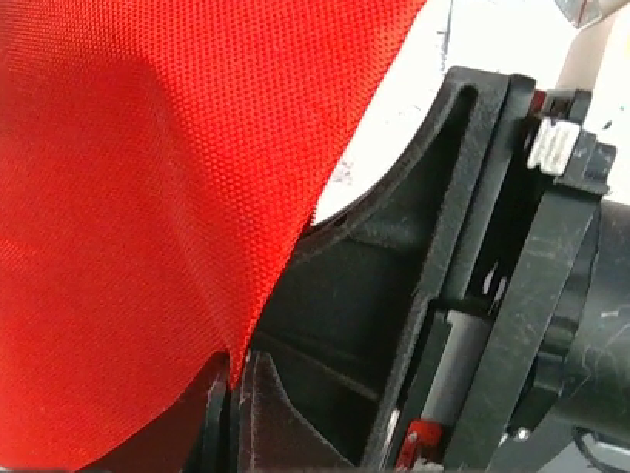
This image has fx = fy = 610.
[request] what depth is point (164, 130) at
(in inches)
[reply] 4.7 inches
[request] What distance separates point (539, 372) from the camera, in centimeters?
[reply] 13.2 centimeters
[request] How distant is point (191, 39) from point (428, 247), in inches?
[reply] 2.6 inches
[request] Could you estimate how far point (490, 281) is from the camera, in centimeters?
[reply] 13.9 centimeters
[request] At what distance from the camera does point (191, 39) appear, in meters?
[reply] 0.116 meters
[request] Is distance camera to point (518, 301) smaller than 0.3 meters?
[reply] Yep
